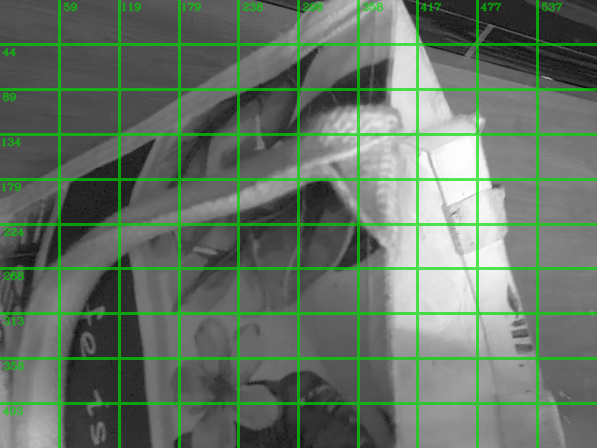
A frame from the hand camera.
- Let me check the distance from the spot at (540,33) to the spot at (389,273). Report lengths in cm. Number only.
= 56.5
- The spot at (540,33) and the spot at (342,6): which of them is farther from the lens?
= spot at (540,33)
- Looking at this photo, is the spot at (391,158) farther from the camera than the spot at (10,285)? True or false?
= False
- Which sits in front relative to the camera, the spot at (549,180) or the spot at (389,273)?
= spot at (389,273)
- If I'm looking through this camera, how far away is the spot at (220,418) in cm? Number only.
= 13.4
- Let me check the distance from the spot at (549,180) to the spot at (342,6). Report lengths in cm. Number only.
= 49.1
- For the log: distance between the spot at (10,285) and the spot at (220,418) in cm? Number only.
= 21.4
